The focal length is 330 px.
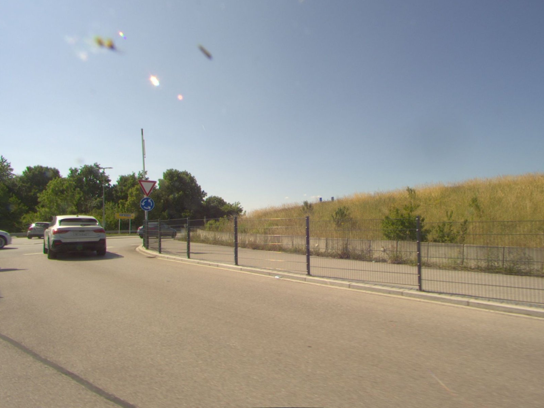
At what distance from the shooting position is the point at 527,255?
8668mm

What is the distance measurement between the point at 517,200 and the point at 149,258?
1535cm

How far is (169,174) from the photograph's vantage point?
7502cm

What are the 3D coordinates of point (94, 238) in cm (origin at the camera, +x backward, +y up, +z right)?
(-1251, -122, -651)

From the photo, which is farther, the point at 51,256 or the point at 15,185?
the point at 15,185

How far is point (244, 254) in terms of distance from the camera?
45.1 ft

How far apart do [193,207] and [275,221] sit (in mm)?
50769

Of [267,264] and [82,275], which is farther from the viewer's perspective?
[267,264]

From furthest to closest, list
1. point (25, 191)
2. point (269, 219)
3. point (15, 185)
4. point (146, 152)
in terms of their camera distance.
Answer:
point (25, 191)
point (15, 185)
point (269, 219)
point (146, 152)

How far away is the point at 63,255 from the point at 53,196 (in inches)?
1773

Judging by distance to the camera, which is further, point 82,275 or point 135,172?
point 135,172

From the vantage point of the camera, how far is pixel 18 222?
173 ft

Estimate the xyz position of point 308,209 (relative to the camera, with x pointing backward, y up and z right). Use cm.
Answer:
(-2398, -42, 265)

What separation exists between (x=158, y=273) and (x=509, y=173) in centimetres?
2105

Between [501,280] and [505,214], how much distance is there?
730 cm

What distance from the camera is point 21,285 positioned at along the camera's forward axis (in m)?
7.33

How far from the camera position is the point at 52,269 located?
31.3 ft

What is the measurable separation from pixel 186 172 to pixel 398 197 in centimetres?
6356

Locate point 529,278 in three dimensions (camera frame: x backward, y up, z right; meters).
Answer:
(-8.16, -1.83, 6.54)

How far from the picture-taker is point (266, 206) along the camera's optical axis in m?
31.0

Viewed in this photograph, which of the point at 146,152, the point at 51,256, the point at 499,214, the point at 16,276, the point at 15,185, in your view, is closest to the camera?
the point at 16,276

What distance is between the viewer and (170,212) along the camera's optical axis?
69.8 m

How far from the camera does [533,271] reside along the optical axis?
27.6ft
